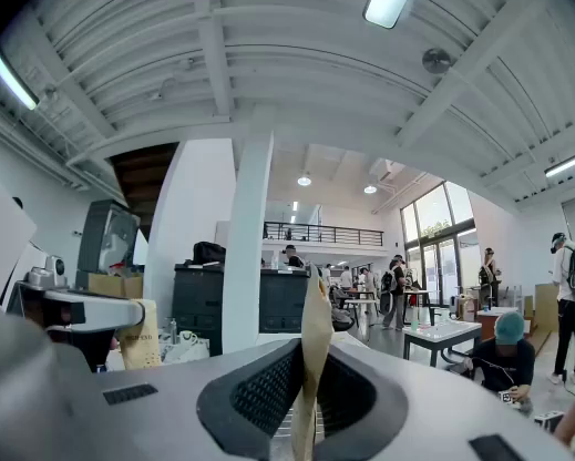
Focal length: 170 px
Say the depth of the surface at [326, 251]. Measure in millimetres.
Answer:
6055 millimetres
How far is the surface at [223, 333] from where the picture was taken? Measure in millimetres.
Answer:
935 millimetres
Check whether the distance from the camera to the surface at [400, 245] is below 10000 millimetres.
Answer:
yep
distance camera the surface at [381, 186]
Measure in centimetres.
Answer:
601.0 centimetres
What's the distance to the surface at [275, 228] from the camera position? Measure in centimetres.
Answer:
685.8 centimetres
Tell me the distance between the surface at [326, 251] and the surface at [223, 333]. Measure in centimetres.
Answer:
545.1 centimetres
